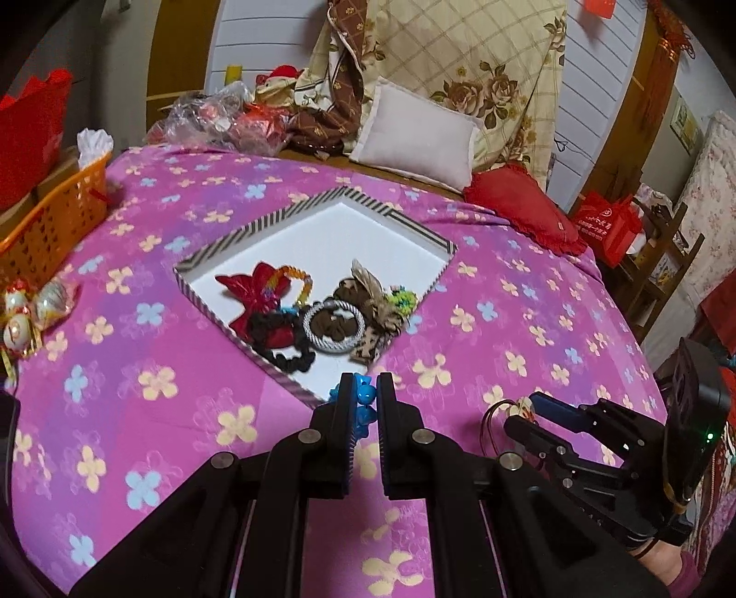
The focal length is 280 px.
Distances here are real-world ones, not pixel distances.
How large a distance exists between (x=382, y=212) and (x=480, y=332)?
9.89 inches

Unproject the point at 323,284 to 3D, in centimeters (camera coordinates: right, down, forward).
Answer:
(-5.5, -2.9, 33.7)

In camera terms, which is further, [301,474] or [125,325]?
[125,325]

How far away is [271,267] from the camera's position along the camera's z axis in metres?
0.303

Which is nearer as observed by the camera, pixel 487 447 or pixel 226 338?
pixel 487 447

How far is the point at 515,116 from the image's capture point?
73.4 centimetres

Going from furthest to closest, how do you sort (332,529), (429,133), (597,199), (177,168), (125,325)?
(597,199) > (429,133) > (177,168) > (125,325) > (332,529)

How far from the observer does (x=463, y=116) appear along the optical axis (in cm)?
83.2

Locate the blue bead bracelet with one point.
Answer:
(361, 405)

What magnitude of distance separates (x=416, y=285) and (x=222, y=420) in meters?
0.291

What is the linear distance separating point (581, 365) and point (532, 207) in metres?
0.521

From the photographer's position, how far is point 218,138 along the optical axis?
2.118ft

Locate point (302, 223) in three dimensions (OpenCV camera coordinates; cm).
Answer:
(-10.0, -13.0, 41.0)

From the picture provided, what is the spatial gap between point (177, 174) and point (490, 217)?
723mm

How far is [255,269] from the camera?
289mm

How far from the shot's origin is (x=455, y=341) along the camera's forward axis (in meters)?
0.330

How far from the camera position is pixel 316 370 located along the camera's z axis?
0.259 m

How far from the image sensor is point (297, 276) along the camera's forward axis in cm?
32.9
